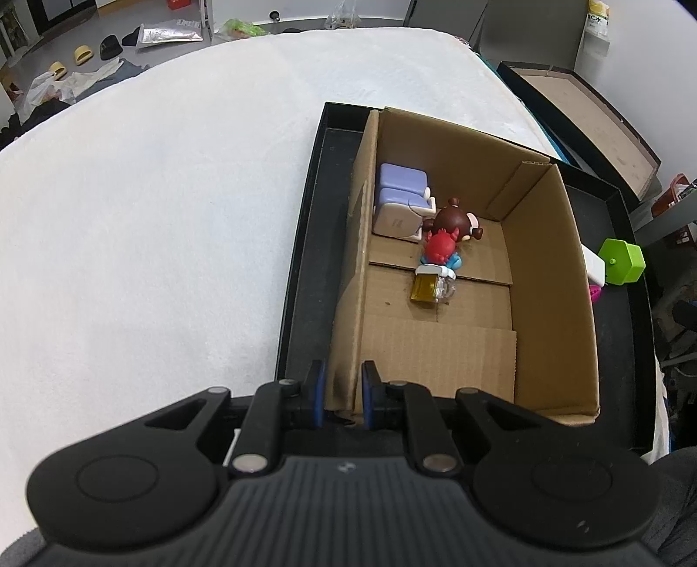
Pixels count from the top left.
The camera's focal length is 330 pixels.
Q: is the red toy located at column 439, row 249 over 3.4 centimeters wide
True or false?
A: False.
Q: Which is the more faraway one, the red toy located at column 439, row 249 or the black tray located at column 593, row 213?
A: black tray
